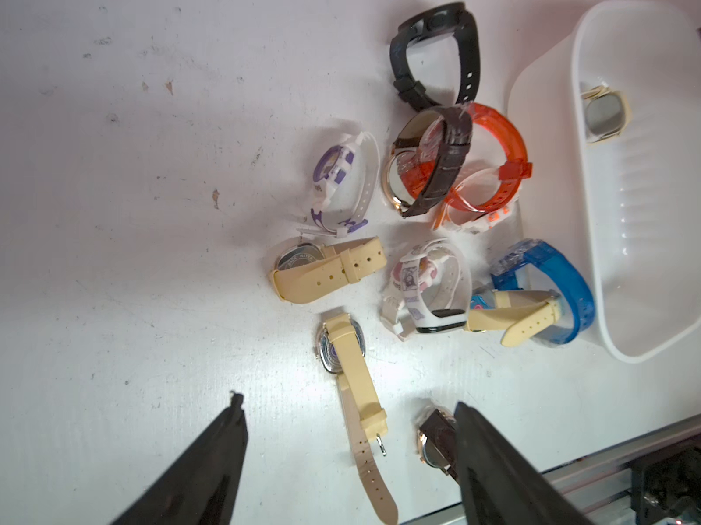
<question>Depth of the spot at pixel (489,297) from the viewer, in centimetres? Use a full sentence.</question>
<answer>The camera sees the spot at pixel (489,297) at a depth of 24.3 centimetres.</answer>
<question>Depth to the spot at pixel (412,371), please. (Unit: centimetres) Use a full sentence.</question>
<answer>The z-distance from the camera to the spot at pixel (412,371) is 23.3 centimetres.</answer>
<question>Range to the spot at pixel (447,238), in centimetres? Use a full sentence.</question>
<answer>The spot at pixel (447,238) is at a depth of 23.9 centimetres.</answer>
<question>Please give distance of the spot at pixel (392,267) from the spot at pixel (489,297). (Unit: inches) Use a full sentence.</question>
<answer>The straight-line distance between the spot at pixel (392,267) and the spot at pixel (489,297) is 3.5 inches.</answer>
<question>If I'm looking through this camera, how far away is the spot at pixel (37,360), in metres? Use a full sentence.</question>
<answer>Looking through the camera, the spot at pixel (37,360) is about 0.152 metres away.</answer>
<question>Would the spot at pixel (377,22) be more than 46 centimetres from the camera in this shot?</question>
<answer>No.</answer>
